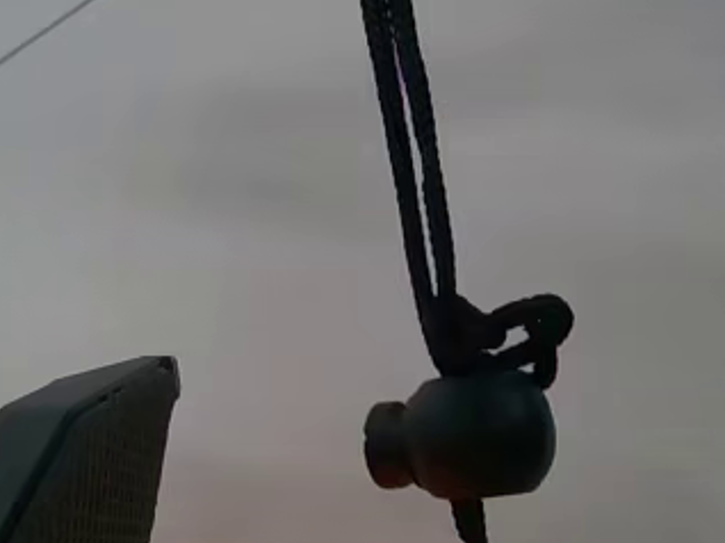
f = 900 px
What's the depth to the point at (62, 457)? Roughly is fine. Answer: 7 cm.
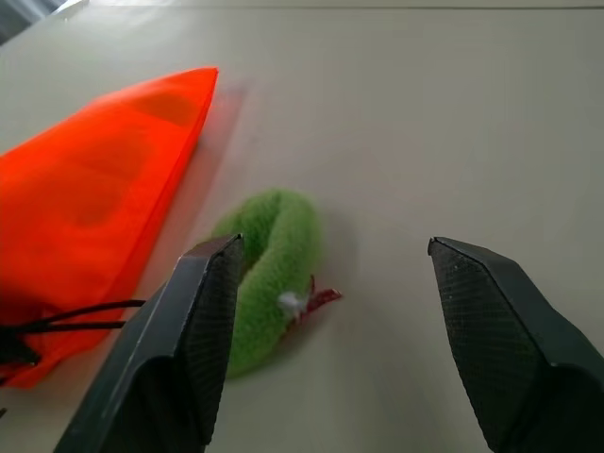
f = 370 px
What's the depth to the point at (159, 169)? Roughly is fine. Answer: 19 cm.
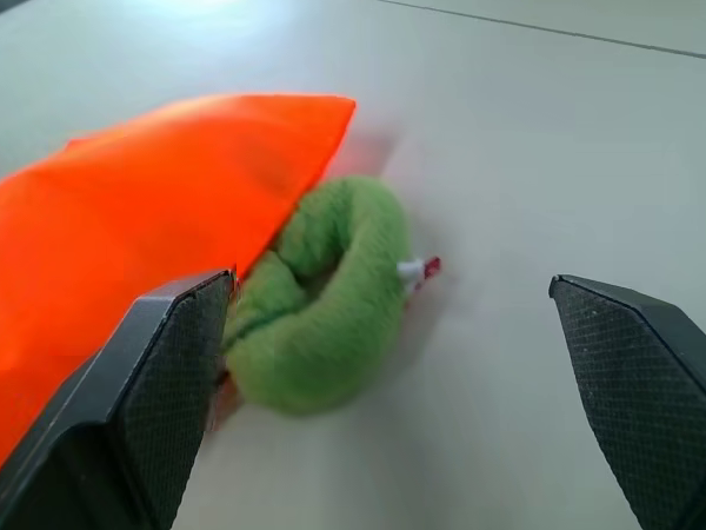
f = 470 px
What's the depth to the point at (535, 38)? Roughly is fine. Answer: 22 cm.
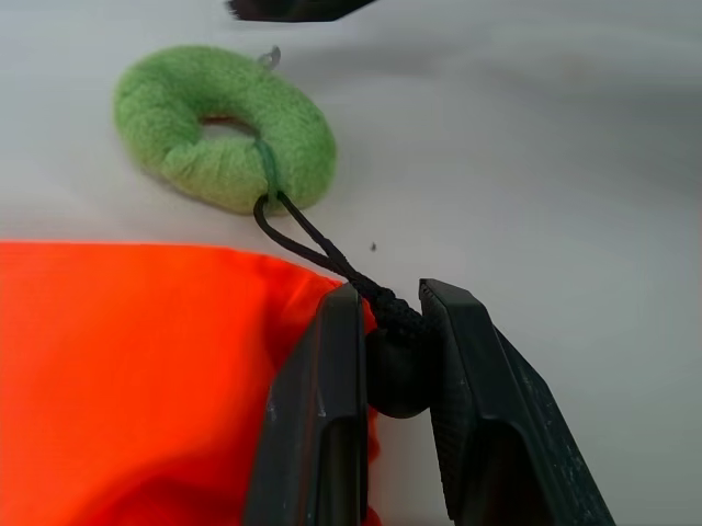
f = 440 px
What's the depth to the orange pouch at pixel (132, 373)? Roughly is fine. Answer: 8 cm.
